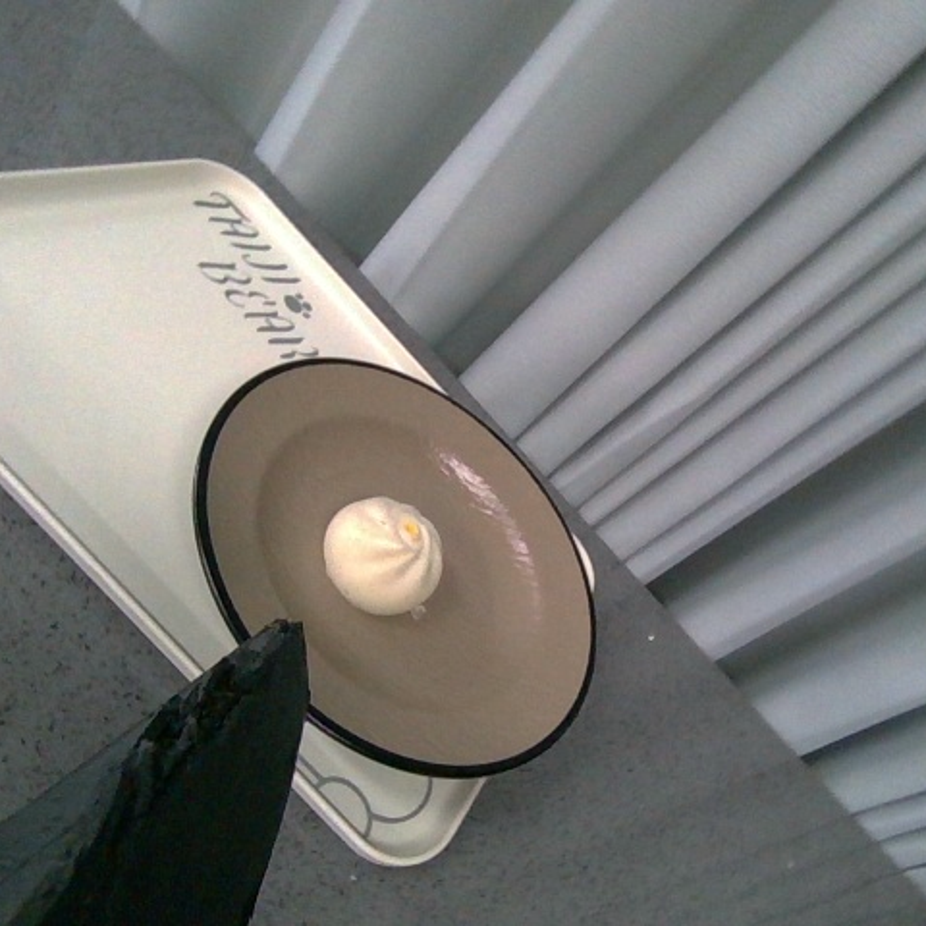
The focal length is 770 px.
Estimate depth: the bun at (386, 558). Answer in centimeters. Around 32.7 centimeters.
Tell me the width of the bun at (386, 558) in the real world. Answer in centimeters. I'd put it at 5.1 centimeters.
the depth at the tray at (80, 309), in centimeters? Around 36.6 centimeters.
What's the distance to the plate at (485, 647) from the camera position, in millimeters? It's roughly 372 millimeters from the lens.
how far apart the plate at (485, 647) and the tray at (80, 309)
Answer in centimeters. approx 25.4 centimeters
